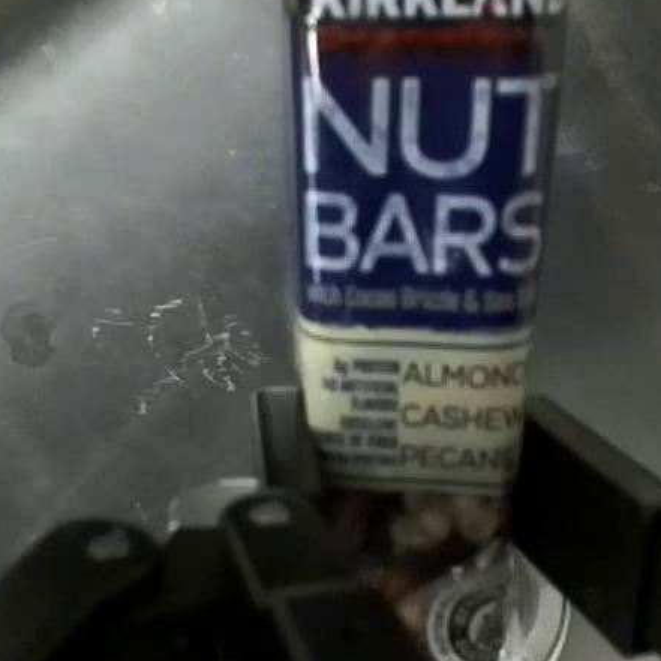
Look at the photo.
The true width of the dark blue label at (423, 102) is 2.9 centimeters.
